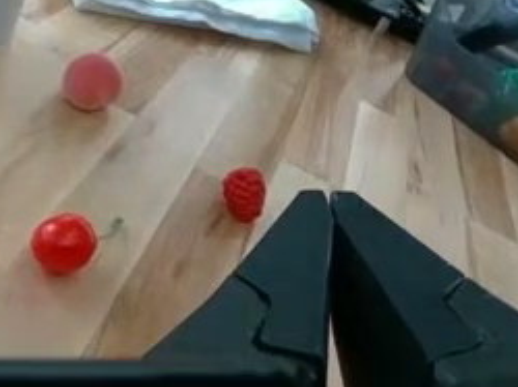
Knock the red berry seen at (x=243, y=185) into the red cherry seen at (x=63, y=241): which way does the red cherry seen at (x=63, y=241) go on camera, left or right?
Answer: left
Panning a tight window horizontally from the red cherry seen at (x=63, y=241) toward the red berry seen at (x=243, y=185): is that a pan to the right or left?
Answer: right
